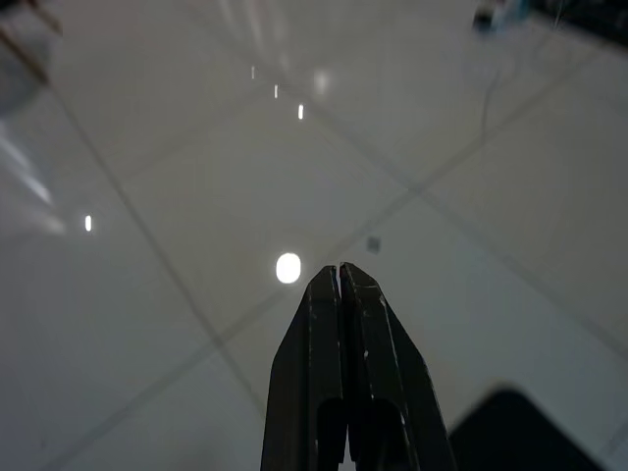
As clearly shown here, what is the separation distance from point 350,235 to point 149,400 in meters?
0.536

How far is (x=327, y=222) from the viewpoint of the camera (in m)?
0.908

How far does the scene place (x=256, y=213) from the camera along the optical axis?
936mm

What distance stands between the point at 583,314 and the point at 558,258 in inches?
4.74

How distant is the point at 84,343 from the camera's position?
849 millimetres

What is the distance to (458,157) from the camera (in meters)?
0.958

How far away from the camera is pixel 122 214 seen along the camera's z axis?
97.1 centimetres

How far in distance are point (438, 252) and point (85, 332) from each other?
780mm

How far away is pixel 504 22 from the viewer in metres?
1.172

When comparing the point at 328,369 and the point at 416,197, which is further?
the point at 416,197

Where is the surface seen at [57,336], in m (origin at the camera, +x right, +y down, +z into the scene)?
(-0.561, 0.216, 0.860)

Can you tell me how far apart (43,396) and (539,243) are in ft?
3.587

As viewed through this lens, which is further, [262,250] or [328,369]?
[262,250]

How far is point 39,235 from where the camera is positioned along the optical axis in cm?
96.6

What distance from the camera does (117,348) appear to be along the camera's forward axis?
838 millimetres

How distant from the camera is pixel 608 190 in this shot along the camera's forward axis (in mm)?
887

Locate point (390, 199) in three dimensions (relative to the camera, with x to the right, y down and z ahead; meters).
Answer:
(0.172, -0.085, 0.921)

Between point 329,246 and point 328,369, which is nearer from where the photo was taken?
point 328,369

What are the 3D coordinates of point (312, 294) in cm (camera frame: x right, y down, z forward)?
(-0.1, 1.3, 8.9)

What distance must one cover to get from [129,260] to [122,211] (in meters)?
0.140

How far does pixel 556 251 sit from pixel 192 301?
2.583 ft
